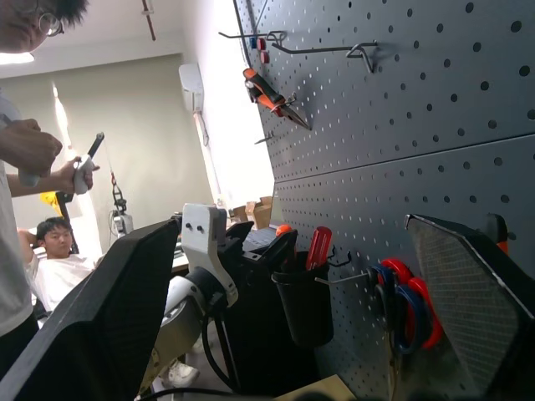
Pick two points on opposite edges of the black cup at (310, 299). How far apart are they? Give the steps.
Physical size ≈ 6.2 cm
Opposite edges: (281, 301), (329, 298)
Apparent size = √((329 − 281)² + (301 − 298)²) = 48 px
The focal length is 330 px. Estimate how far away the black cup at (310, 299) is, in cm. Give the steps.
Depth = focal length × physical size / apparent size = 330 × 6.2 / 48 = 42.6 cm
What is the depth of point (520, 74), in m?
0.174
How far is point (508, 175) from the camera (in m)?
0.194
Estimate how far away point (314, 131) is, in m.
0.461
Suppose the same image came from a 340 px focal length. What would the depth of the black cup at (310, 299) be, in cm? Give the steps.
Depth = focal length × physical size / apparent size = 340 × 6.2 / 48 = 43.9 cm
